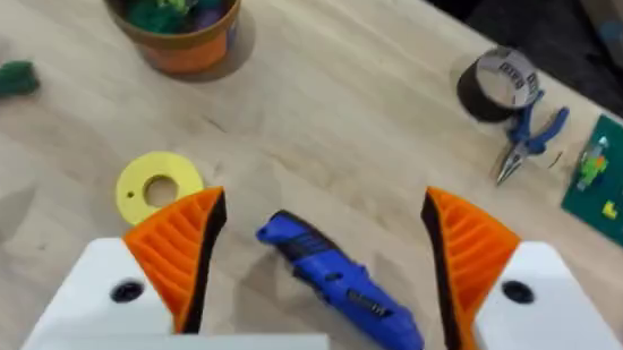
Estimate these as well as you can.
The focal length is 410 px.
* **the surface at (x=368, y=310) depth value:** 16.3 in.
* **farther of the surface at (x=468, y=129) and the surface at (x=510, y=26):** The surface at (x=510, y=26).
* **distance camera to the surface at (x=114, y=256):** 5.4 in.
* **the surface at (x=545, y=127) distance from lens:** 21.7 in.
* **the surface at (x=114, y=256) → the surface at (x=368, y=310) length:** 12.7 in.
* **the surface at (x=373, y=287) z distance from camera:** 16.8 in.
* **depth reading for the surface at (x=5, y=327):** 15.7 in.
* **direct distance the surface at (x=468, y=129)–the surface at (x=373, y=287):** 9.8 in.
